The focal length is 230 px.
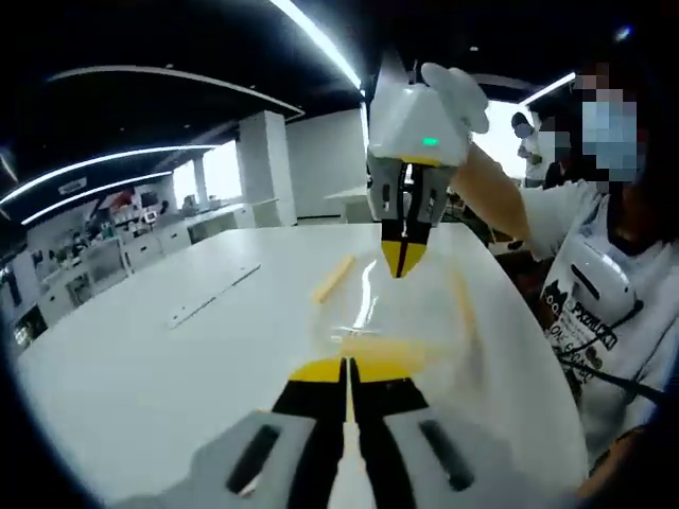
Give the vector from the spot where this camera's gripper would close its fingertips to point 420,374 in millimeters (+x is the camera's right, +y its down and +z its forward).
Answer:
(81, 75, 73)

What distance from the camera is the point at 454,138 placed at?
122 mm

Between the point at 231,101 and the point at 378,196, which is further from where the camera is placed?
the point at 231,101

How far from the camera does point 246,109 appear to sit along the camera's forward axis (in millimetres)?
3459

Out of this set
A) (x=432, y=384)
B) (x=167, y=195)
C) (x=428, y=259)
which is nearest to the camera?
(x=432, y=384)

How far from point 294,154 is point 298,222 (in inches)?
65.85

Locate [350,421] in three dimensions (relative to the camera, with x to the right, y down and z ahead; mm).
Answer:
(5, 147, 155)

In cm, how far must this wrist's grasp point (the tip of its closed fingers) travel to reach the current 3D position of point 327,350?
14.6

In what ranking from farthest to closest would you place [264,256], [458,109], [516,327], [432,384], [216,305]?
[264,256] → [216,305] → [516,327] → [432,384] → [458,109]

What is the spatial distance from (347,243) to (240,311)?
1.267 ft

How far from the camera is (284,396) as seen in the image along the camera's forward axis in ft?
0.237

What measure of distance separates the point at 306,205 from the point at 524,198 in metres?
5.222

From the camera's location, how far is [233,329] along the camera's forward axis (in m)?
0.302

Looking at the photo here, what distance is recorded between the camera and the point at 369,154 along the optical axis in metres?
0.185

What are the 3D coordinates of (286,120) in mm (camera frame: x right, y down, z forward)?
(-1398, -3226, 4630)

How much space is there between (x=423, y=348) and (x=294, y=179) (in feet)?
17.711

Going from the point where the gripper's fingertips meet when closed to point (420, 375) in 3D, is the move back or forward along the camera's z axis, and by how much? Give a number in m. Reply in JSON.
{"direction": "forward", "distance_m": 0.072}

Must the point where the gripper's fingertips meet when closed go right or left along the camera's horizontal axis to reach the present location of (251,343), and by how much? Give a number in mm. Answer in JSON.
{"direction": "left", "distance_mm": 124}

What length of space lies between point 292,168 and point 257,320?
531.8cm

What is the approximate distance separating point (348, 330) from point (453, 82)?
0.291 m

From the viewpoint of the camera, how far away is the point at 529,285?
628 millimetres

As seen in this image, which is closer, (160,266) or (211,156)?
(160,266)

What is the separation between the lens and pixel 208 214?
119.87 inches

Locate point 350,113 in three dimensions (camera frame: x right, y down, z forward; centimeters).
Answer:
(13.5, -310.5, 431.0)

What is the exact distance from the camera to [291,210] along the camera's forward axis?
466.9cm

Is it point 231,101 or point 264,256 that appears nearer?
point 264,256

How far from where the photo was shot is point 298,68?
2.449 m
